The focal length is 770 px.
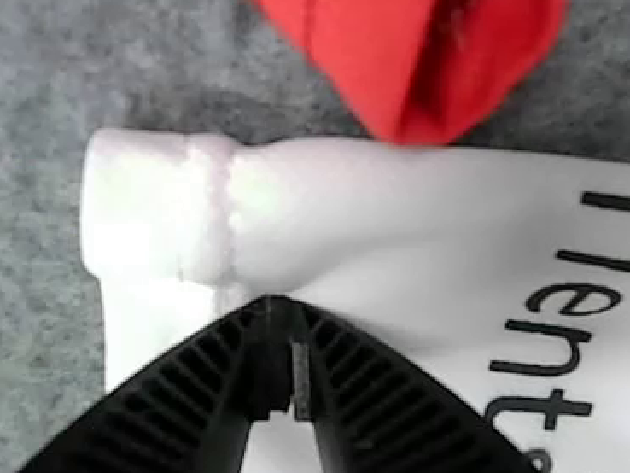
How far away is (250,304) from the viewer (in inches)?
4.48

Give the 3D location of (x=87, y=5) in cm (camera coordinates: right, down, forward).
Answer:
(-2.8, -2.8, 9.4)

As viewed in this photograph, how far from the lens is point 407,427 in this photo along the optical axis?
0.097m

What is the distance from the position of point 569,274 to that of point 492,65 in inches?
1.48

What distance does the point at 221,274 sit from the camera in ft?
0.360

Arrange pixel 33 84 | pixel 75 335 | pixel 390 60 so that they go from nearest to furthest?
pixel 390 60, pixel 33 84, pixel 75 335

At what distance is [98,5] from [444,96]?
0.044 m

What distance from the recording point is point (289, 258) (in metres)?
0.109

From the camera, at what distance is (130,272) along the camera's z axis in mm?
110

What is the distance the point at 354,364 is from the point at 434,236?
0.021 m

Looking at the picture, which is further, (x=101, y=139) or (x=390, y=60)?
(x=101, y=139)

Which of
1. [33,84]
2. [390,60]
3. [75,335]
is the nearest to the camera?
[390,60]

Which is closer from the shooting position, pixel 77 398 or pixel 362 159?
pixel 362 159

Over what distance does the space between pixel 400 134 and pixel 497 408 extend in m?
0.056

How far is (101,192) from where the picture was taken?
10.4 centimetres

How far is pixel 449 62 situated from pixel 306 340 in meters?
0.045

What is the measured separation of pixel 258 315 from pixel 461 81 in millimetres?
46

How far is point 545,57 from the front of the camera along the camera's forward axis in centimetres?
9.7

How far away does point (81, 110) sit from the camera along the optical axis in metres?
0.101

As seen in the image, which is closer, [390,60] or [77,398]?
[390,60]

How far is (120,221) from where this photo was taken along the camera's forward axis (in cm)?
10.6

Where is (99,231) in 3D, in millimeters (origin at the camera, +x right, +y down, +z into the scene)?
(-29, -1, 106)

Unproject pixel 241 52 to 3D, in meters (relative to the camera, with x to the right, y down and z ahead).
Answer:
(-0.009, -0.023, 0.097)
